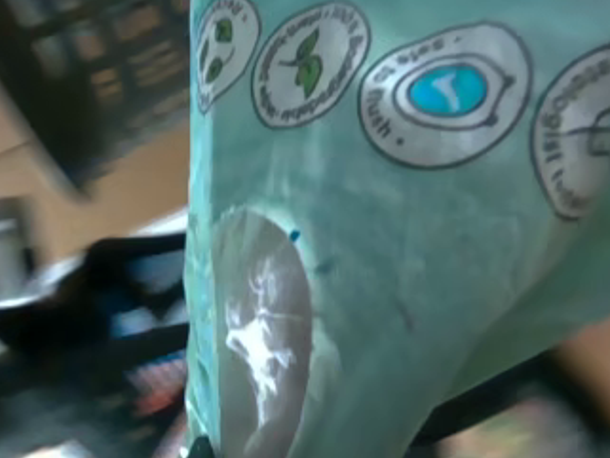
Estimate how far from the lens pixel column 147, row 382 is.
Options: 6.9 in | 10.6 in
10.6 in

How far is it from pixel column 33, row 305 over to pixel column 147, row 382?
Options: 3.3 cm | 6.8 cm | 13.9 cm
6.8 cm

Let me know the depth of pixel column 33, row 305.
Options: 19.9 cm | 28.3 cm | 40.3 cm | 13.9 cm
28.3 cm

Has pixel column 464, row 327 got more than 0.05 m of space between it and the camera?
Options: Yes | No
Yes

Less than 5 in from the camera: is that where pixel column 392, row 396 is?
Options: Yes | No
Yes

